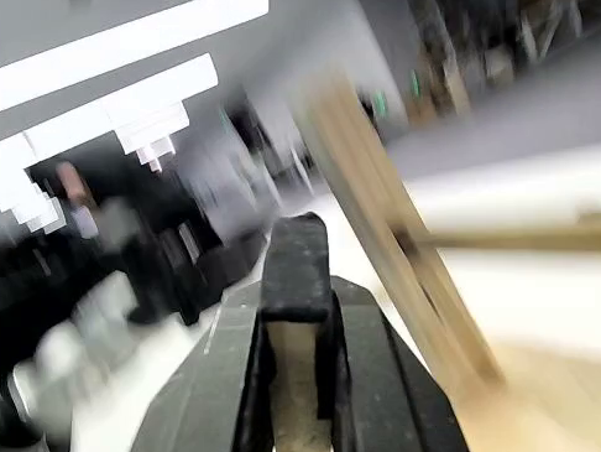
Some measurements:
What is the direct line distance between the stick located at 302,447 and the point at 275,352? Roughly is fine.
Just about 3 centimetres.

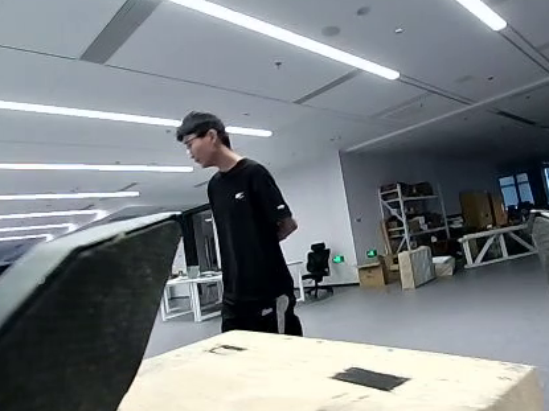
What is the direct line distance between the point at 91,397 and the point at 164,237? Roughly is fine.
Just about 3 centimetres.

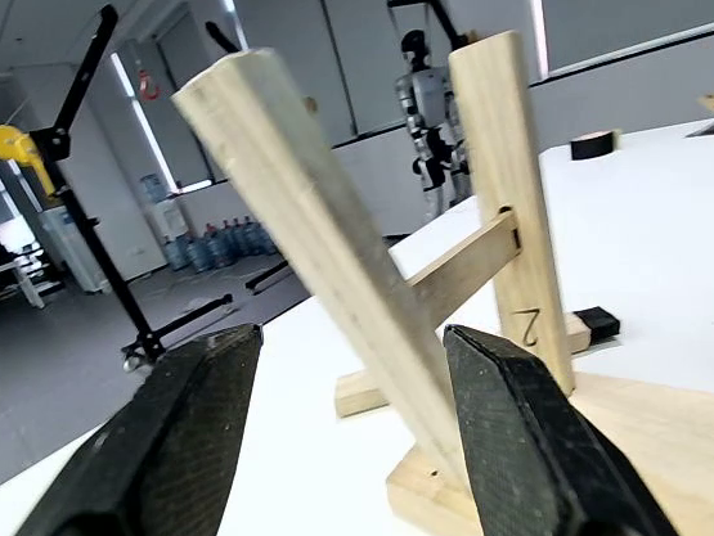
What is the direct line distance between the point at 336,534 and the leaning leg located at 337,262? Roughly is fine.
Just about 18 centimetres.

